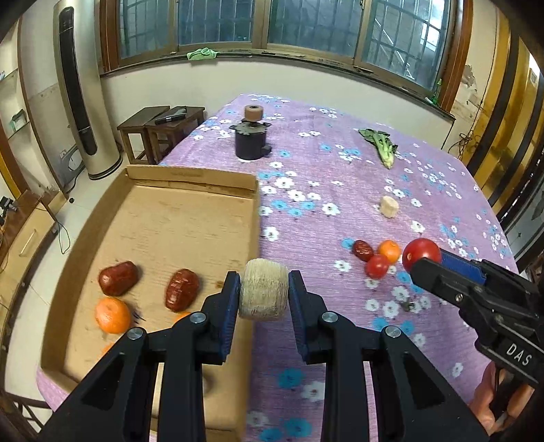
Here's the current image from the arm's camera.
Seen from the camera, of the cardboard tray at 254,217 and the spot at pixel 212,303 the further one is the cardboard tray at 254,217.
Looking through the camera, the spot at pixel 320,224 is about 285 mm away.
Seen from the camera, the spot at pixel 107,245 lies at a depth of 206 mm.
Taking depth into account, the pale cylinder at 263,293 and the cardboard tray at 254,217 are 150 mm apart.
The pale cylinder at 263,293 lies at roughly 105 mm from the camera.
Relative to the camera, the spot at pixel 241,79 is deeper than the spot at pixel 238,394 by 984 mm.
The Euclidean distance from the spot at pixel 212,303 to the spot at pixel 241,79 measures 1406 mm.
